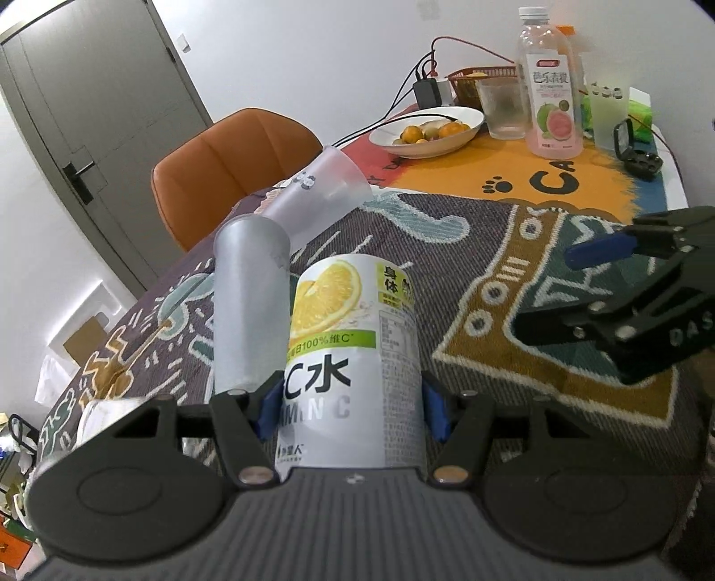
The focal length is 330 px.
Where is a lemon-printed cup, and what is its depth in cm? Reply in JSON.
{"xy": [353, 358], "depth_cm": 11.9}
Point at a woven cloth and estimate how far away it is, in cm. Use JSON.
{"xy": [492, 277], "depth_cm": 25.1}
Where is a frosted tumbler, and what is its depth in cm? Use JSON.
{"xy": [248, 309], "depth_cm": 24.6}
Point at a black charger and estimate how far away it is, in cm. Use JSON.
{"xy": [427, 92], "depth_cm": 54.5}
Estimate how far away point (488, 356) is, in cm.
20.8
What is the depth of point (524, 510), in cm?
4.4
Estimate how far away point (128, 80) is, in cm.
105.4
